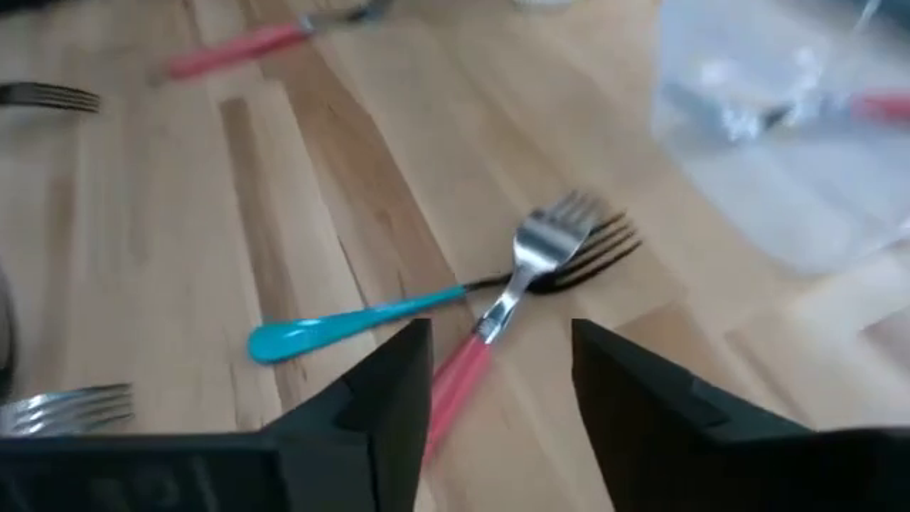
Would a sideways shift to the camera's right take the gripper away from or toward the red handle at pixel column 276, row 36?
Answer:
away from
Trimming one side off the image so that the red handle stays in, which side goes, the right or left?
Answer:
right
